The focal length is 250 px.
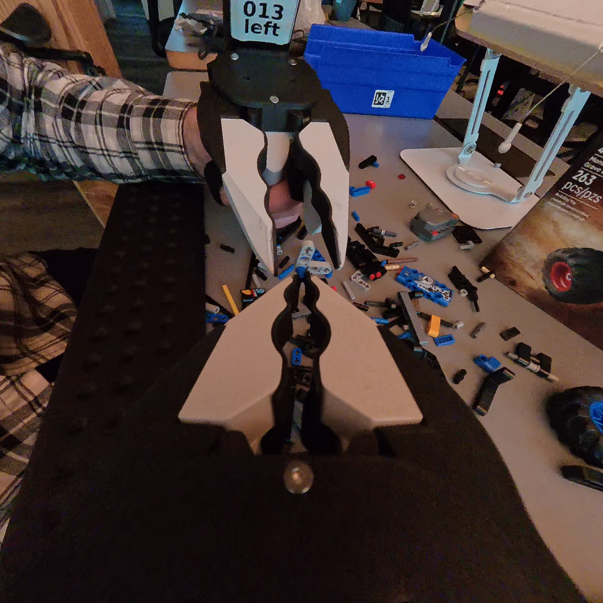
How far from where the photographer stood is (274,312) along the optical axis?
0.101 meters

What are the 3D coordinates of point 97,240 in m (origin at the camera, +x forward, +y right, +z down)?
(1.215, -0.980, -0.293)

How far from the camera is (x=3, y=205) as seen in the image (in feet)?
4.272

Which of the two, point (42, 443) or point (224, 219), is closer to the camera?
point (42, 443)

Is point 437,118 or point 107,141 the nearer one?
point 107,141

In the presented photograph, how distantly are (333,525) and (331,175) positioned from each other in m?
0.166

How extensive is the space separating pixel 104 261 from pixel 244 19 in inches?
8.46

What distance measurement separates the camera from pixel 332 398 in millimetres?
69

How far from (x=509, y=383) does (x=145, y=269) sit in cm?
33.7

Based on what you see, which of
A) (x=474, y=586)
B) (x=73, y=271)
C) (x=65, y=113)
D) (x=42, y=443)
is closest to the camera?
(x=474, y=586)

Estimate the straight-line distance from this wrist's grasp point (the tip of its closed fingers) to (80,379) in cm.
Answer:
16.6

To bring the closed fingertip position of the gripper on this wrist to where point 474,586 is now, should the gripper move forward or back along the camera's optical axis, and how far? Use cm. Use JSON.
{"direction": "back", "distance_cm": 11.5}

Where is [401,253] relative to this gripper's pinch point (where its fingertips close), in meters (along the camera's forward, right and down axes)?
(0.152, 0.120, -0.042)

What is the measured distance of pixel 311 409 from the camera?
0.619 feet

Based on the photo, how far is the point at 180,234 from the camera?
10.19 inches

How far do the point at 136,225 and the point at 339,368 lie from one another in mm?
278

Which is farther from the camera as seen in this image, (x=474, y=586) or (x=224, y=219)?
(x=224, y=219)

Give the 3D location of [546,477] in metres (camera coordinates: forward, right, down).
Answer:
(0.179, 0.174, 0.124)

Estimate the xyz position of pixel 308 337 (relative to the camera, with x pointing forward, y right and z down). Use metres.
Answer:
(0.223, 0.006, 0.031)

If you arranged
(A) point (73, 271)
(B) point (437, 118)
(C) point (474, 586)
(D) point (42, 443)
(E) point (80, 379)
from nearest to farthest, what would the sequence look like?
1. (C) point (474, 586)
2. (D) point (42, 443)
3. (E) point (80, 379)
4. (A) point (73, 271)
5. (B) point (437, 118)

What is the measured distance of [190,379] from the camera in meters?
0.073

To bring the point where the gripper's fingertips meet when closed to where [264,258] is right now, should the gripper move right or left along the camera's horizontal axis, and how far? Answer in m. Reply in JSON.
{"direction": "left", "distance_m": 0.021}

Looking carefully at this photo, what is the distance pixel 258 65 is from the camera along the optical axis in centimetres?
17.0

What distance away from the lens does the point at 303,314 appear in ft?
0.764

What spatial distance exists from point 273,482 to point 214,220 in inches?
12.25

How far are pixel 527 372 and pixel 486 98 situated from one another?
41.0 cm

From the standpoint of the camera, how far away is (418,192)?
1.271 ft
